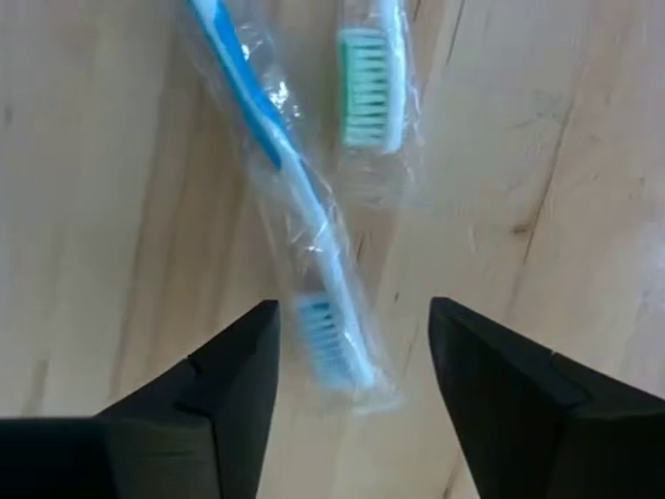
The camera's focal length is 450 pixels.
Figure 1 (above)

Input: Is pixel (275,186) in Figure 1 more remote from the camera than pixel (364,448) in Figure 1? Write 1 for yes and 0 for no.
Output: 0
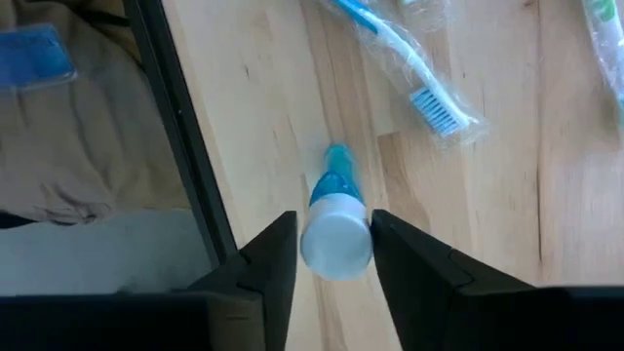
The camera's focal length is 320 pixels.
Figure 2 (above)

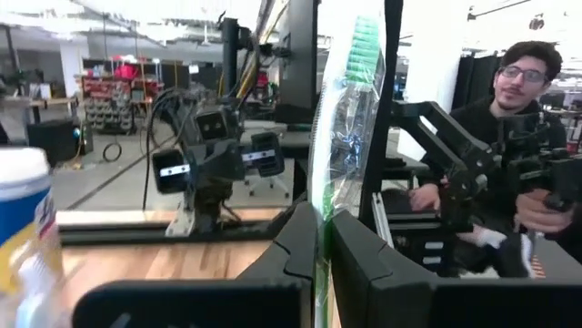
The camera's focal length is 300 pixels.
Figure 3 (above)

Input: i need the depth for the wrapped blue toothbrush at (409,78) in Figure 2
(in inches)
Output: Maybe 6 inches.
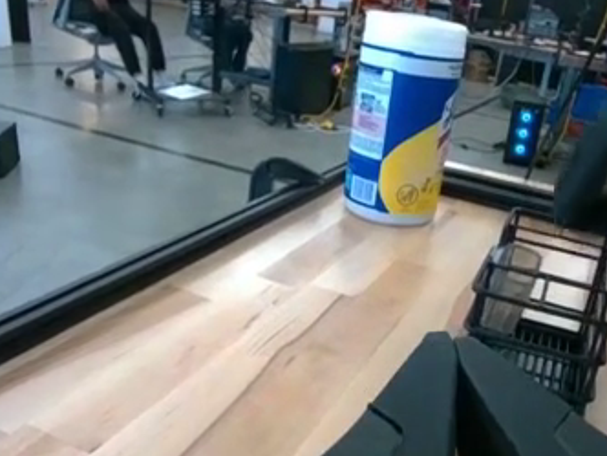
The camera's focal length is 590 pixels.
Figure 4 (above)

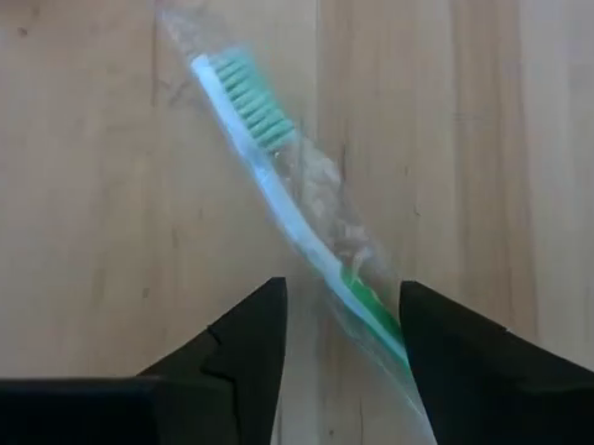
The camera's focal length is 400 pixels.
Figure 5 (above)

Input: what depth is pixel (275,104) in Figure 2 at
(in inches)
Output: 7 inches, roughly.
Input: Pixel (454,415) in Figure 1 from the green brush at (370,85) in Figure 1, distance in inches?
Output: Approximately 3 inches.
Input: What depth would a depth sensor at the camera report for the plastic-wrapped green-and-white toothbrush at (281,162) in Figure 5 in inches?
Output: Looks like 4 inches.
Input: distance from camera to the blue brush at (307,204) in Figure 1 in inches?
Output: Roughly 5 inches from the viewpoint.
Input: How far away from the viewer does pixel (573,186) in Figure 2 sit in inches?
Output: 7 inches from the camera.
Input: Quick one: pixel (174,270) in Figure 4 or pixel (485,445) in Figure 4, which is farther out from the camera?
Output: Probably pixel (174,270) in Figure 4.
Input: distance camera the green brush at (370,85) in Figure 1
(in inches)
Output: It's 5 inches away.
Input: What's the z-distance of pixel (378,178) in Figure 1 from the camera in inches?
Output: About 5 inches from the camera.
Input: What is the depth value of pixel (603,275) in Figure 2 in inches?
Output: About 7 inches from the camera.
